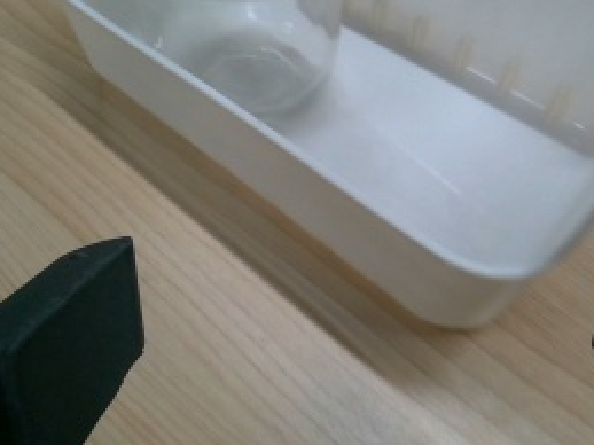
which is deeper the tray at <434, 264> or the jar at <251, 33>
The jar
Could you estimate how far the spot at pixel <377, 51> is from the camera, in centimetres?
25.1 centimetres
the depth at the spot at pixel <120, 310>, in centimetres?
8.4 centimetres
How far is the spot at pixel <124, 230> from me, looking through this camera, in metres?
0.188 metres
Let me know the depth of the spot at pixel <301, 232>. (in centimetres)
18.6 centimetres
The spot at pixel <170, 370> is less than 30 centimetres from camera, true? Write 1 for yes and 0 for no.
1
